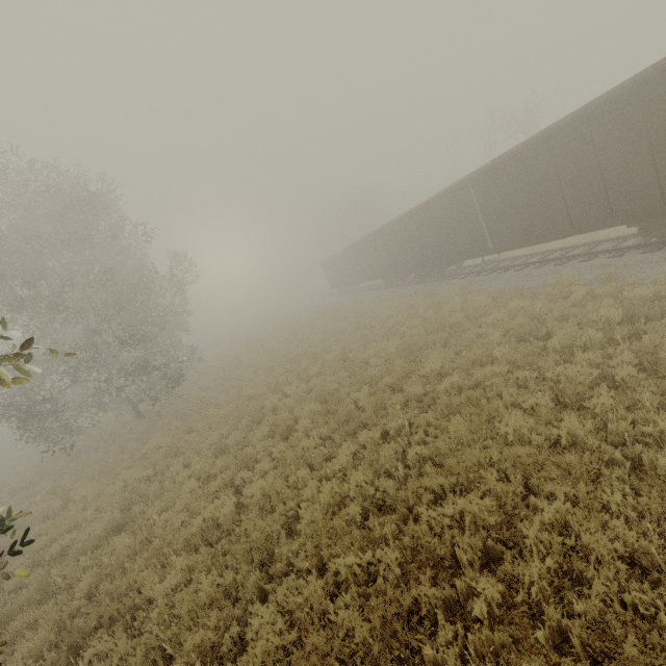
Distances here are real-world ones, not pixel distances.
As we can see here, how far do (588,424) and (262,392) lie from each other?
12.7m

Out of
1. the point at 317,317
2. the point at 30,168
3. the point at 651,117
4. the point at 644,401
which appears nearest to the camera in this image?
the point at 644,401

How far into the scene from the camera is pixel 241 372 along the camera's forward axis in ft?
76.0

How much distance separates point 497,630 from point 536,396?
390 cm

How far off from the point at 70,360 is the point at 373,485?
16.5m

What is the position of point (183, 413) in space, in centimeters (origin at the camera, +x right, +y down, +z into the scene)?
(-809, 437, 1805)

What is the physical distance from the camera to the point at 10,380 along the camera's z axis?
3.08 metres

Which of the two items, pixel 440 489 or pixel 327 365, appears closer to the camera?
pixel 440 489

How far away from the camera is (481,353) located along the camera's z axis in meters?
9.00

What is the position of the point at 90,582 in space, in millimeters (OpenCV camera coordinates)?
(-5048, 5178, 6918)

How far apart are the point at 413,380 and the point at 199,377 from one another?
76.9ft

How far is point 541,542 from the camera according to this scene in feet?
13.5

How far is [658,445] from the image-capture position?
4.89 meters

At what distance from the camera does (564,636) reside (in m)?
3.34

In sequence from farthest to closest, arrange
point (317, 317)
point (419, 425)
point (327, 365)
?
1. point (317, 317)
2. point (327, 365)
3. point (419, 425)

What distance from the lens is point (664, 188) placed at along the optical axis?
9086 millimetres

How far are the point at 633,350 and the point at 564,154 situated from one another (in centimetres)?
783

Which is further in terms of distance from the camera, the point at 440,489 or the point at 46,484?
the point at 46,484

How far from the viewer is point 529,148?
469 inches

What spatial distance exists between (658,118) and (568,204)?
317 cm

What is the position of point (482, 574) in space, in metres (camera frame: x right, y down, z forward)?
(1.86, 3.01, 4.14)

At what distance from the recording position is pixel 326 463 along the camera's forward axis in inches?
325
